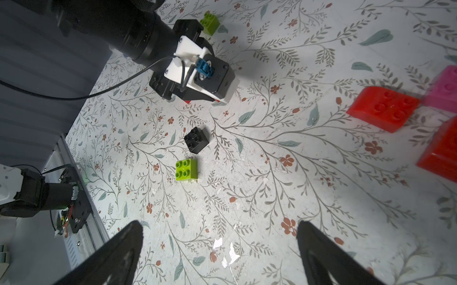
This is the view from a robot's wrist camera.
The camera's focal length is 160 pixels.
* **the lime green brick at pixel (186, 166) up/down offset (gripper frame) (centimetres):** down by 7
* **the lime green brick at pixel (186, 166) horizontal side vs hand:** left
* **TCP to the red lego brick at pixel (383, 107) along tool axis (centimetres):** 10
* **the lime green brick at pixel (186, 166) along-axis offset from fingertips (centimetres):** 16
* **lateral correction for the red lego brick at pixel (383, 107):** right
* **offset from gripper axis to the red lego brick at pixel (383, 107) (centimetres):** right by 17, up by 4
